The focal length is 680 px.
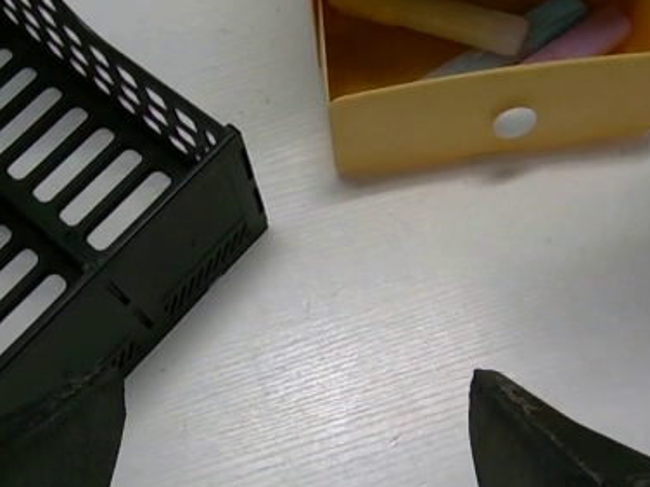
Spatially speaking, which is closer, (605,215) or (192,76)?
(605,215)

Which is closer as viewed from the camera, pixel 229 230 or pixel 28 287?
pixel 229 230

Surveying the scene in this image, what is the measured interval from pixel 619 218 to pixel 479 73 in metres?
0.12

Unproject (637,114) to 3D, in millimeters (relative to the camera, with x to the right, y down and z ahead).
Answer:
(165, -68, 366)

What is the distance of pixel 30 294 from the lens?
0.37 metres

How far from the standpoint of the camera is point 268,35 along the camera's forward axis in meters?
0.43

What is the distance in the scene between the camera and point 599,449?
0.308ft

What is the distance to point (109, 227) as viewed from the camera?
38.3 cm

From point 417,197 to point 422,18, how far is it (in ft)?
0.34

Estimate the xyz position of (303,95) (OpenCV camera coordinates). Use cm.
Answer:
(-1.3, -8.7, 41.2)

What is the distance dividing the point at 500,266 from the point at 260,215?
130mm

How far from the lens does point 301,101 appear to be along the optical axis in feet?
1.35

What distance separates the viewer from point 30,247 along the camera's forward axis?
0.38 meters

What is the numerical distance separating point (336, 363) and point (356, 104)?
128 millimetres

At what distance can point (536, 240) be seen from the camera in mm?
366

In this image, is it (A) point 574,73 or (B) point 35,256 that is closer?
(A) point 574,73

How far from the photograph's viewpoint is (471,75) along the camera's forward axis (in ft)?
1.06

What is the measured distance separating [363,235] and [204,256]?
89mm

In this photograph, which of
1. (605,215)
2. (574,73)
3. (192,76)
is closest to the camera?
(574,73)

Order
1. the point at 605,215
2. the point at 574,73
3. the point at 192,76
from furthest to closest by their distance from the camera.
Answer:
the point at 192,76
the point at 605,215
the point at 574,73

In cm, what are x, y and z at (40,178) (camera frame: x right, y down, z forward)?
(-16.6, -3.7, 39.7)

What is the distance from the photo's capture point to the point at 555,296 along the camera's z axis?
353 mm

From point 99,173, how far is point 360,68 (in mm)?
165
